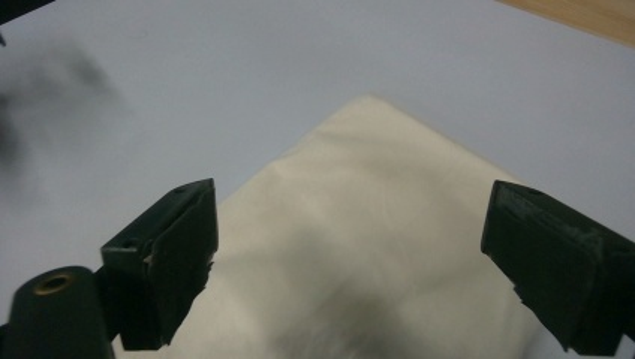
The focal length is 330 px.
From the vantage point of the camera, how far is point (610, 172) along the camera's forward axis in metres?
0.18

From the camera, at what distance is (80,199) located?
218 millimetres

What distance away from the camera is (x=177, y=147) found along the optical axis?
23.1 cm

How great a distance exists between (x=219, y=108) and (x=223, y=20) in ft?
0.41

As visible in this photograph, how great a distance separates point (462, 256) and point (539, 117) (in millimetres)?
110

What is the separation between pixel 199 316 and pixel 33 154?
20.2 cm

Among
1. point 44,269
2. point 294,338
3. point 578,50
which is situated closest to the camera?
point 294,338

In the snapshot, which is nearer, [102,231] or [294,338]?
[294,338]

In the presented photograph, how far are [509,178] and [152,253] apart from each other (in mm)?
185

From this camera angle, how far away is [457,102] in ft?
0.72

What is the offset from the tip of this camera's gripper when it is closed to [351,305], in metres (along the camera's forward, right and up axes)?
(0.046, 0.008, -0.055)

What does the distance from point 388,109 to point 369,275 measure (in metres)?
0.12

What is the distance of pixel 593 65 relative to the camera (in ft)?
0.72

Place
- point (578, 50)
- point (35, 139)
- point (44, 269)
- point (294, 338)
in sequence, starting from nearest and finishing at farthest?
point (294, 338), point (44, 269), point (578, 50), point (35, 139)

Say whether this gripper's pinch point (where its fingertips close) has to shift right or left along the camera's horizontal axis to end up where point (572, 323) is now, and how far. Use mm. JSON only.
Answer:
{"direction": "right", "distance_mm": 41}

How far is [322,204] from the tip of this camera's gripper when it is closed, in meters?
0.08

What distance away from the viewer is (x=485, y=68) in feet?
0.76

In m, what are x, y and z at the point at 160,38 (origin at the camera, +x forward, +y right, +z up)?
(0.316, -0.153, 0.138)

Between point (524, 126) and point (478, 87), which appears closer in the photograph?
point (524, 126)

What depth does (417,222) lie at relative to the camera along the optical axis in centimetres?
17.7

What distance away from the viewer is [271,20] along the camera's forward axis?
30.6 centimetres

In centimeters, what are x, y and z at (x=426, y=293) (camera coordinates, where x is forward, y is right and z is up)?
(15.6, 5.2, -5.5)

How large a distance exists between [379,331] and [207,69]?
0.791 ft

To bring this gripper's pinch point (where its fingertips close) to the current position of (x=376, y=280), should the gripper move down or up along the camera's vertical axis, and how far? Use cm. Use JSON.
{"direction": "down", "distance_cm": 4.4}

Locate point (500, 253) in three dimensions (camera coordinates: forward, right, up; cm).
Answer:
(8.5, 4.8, -2.0)

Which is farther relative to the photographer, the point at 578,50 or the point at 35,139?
the point at 35,139

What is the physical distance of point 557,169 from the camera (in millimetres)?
182
